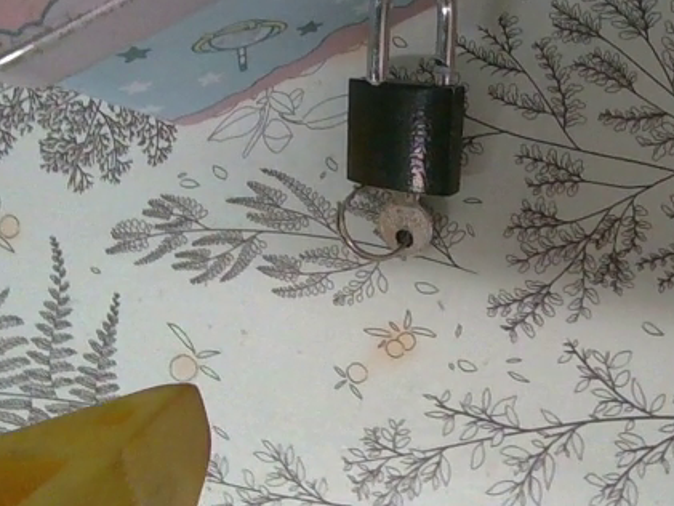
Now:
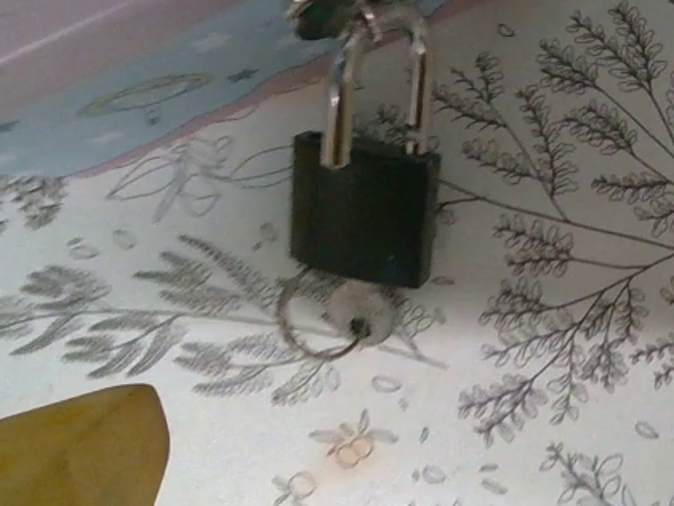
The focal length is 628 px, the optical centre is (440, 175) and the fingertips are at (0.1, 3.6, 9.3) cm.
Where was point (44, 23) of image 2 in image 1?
out of view
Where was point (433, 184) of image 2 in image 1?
[458, 110]
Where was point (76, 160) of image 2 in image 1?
[186, 101]
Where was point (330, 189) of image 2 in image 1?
[372, 110]
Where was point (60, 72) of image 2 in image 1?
[183, 0]
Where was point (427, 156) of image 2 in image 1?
[452, 86]
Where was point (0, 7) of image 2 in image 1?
out of view
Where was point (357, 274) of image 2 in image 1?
[397, 186]
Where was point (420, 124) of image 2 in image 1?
[446, 60]
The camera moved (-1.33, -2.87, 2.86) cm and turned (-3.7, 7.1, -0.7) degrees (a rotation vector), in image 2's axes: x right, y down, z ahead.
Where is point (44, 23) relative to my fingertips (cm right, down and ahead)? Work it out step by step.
Match in image 1: out of view, so can't triangulate
Depth by eye ≈ 7.4 cm
Right of the camera = (x − centre x) × depth ÷ focal length = (44 − 440) × 7.4 ÷ 628 = -4.7 cm
Down from the camera = (y − centre y) × depth ÷ focal length = (23 − 175) × 7.4 ÷ 628 = -1.8 cm
Offset = (right, down, depth) − fingertips = (-4.7, -1.8, 7.4) − (0.1, 3.6, 9.3) = (-4.8, -5.4, -1.9) cm
Between the fingers? no
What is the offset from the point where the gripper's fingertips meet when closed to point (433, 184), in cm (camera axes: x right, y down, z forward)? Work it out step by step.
Match in image 1: (458, 110)
Lens distortion: small
With the camera's turn undone = (458, 110) rotated by (3.7, -7.1, 0.7) degrees = (381, 68)
Shift in y = 68 − 184 = -116 px
Pixels from centre = 68 − 175 = -107 px
Depth = (focal length × move down − pixels from centre × move ahead) ÷ shift = (628 × (-2.87) − (-107) × 2.86) ÷ (-116) = (-1802.36 − (-306.02)) ÷ (-116) = -1496.34 ÷ (-116) = 12.9 cm
Right of the camera = (x − centre x) × depth ÷ focal length = (433 − 440) × 12.9 ÷ 628 = -0.1 cm
Down from the camera = (y − centre y) × depth ÷ focal length = (184 − 175) × 12.9 ÷ 628 = 0.2 cm
Offset = (right, down, depth) − fingertips = (-0.1, 0.2, 12.9) − (0.1, 3.6, 9.3) = (-0.2, -3.4, 3.6) cm
Between the fingers? no
